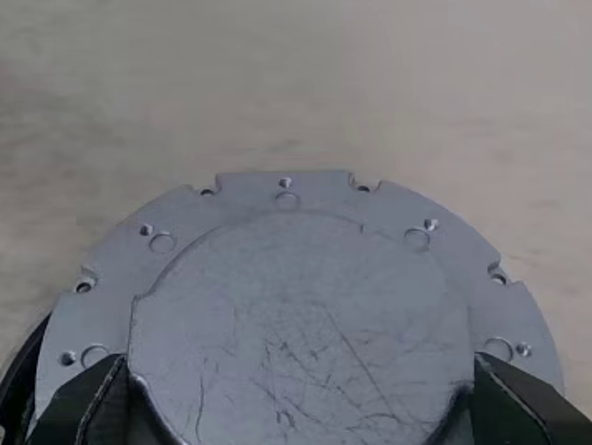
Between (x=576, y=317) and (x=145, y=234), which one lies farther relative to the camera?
(x=576, y=317)

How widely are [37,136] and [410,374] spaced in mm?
131

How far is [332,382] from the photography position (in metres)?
0.10

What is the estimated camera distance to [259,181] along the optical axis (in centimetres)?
12.8

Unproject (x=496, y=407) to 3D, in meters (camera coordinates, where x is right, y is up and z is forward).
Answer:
(0.028, -0.026, 0.091)

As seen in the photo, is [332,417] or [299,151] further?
[299,151]

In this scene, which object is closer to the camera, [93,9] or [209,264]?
[209,264]

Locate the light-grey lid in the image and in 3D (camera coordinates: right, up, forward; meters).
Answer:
(300, 352), at (0.001, -0.020, 0.099)

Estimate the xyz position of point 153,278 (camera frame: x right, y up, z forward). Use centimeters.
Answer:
(-2.5, -1.0, 11.2)

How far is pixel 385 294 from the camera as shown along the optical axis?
0.11m

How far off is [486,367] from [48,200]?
11.6 centimetres

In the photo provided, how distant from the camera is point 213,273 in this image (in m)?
0.11

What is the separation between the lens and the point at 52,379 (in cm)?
9.9

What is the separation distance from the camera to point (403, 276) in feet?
0.36

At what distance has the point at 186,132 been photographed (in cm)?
18.7

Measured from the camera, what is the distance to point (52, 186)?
167 mm

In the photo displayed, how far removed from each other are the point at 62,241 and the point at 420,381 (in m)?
0.10

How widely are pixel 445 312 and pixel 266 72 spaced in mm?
125
